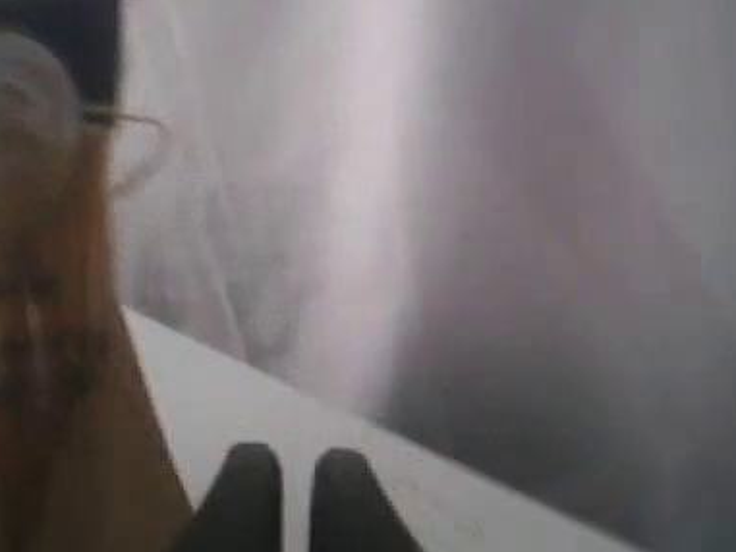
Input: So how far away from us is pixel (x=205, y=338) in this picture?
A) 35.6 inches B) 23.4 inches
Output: A) 35.6 inches
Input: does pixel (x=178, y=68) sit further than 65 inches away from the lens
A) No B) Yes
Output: A) No
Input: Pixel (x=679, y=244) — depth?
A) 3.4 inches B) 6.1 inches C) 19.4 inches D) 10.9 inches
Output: C) 19.4 inches
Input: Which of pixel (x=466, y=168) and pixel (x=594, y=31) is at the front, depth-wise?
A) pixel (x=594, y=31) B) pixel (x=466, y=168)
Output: A) pixel (x=594, y=31)
